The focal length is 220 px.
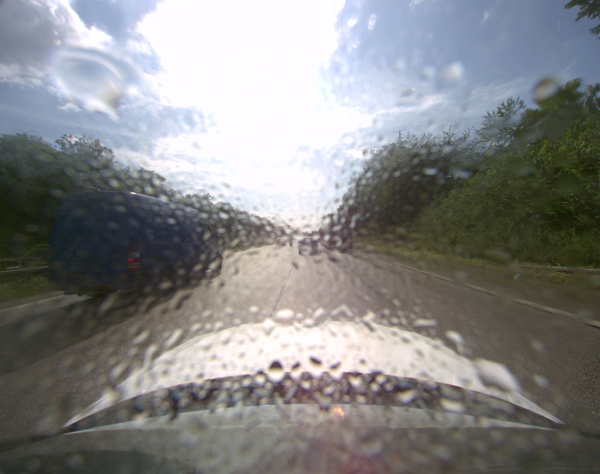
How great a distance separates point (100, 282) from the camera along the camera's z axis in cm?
427

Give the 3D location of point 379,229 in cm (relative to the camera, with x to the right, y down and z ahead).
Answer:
(1404, -119, 4154)

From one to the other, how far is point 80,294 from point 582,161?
18760 millimetres

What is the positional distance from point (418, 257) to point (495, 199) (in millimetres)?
6054

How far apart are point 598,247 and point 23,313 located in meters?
16.8

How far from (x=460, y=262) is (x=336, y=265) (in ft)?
21.2

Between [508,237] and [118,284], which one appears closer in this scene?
[118,284]

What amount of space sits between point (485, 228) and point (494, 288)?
10.2 m

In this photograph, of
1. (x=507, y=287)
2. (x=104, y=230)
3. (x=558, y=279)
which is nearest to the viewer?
(x=104, y=230)

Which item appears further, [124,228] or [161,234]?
[161,234]

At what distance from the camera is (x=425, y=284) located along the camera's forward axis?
6.99m

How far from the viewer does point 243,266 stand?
12121 millimetres

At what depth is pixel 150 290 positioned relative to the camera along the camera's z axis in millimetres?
5465

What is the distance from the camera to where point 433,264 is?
11.5 metres

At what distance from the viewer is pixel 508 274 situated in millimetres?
8943

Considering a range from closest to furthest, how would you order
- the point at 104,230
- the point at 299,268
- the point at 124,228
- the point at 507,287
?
the point at 104,230, the point at 124,228, the point at 507,287, the point at 299,268

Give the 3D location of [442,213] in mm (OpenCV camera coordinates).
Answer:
(11897, -1923, 19360)

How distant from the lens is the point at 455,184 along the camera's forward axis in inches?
1086

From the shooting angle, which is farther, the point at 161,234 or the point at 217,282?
the point at 217,282

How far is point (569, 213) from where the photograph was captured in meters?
10.1

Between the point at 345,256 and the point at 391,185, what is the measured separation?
1604cm

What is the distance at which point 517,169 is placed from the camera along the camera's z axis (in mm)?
13300

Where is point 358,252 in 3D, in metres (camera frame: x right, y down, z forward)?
(5.33, 1.59, 22.00)
